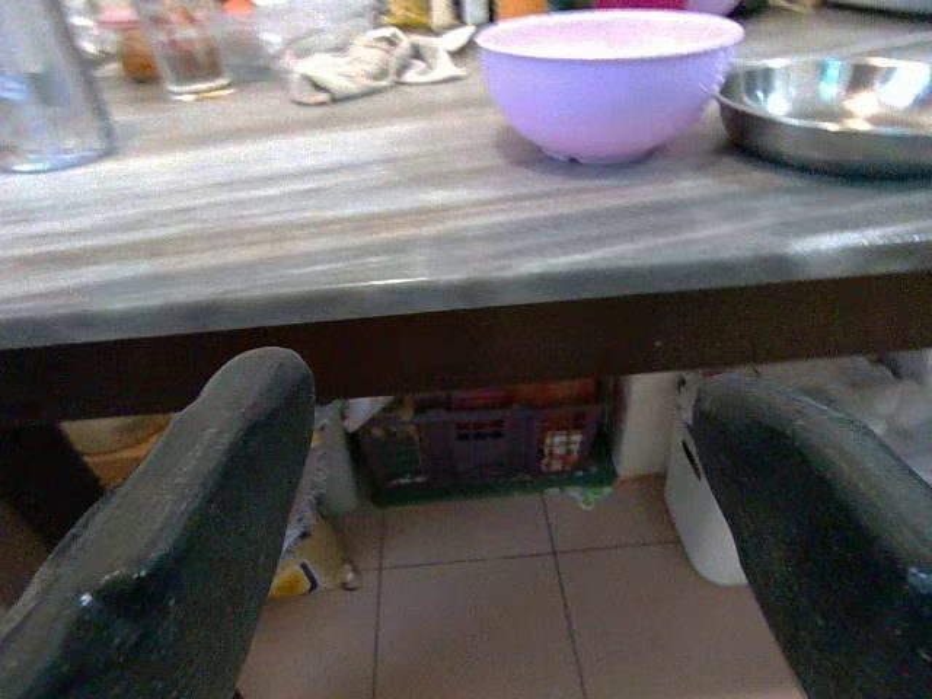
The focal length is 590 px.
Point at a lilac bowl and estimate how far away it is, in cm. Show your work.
Pixel: (607, 82)
Opposite edges: (487, 86), (721, 86)
Size in the image = 721 - 487 = 234 px
Real size ≈ 12.1 cm
Depth = focal length × real size / size in the image = 590 × 12.1 / 234 = 30.5 cm
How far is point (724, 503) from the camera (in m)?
0.093
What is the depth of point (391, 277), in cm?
24.9
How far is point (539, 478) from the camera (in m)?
1.051
